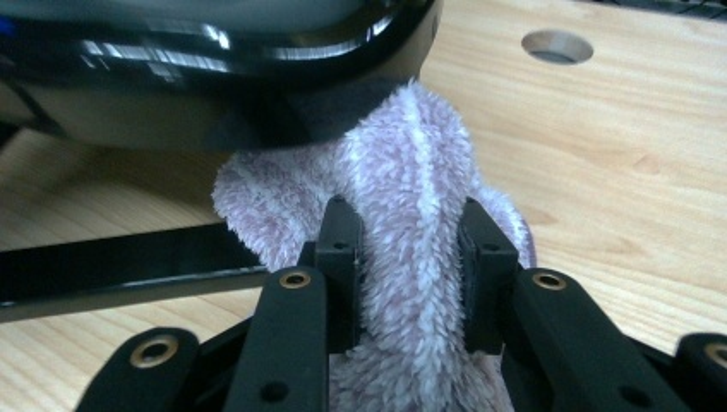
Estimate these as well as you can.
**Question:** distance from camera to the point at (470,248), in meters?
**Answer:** 0.082

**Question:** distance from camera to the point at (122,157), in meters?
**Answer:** 0.214

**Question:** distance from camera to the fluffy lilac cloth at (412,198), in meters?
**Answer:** 0.092

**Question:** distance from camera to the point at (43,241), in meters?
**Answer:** 0.179

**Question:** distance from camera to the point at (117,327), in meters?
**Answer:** 0.151

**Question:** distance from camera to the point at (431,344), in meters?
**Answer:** 0.078

